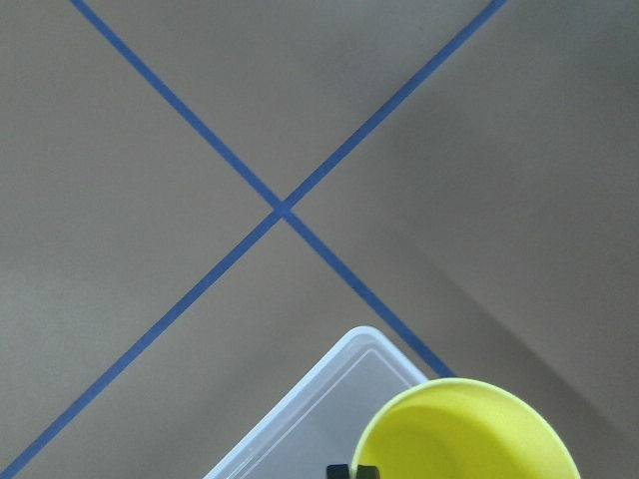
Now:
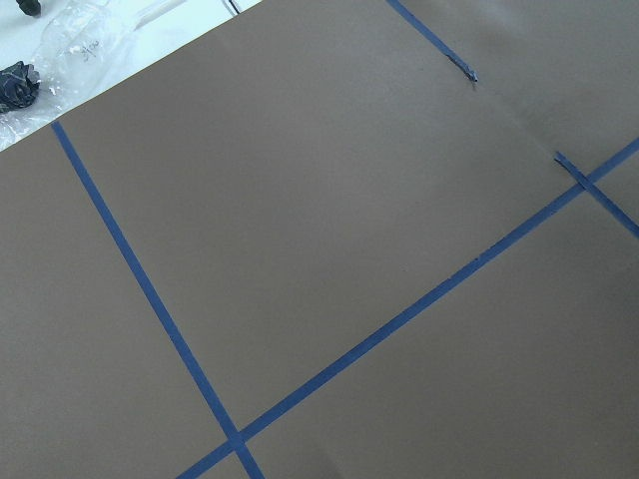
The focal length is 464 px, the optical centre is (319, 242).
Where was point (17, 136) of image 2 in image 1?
out of view
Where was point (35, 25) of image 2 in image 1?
out of view
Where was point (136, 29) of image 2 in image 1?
out of view
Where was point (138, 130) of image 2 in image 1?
out of view
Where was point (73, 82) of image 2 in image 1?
out of view
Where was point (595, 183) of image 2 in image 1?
out of view
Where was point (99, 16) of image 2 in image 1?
out of view
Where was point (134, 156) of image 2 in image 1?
out of view
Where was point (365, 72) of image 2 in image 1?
out of view
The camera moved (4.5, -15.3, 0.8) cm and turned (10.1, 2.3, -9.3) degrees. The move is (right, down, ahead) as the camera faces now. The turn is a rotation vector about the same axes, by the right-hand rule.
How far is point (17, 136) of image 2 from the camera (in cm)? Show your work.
In image 1: out of view, so can't triangulate
Estimated depth ≈ 59.9 cm
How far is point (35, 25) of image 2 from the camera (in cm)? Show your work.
In image 1: out of view, so can't triangulate
Estimated depth ≈ 67.2 cm
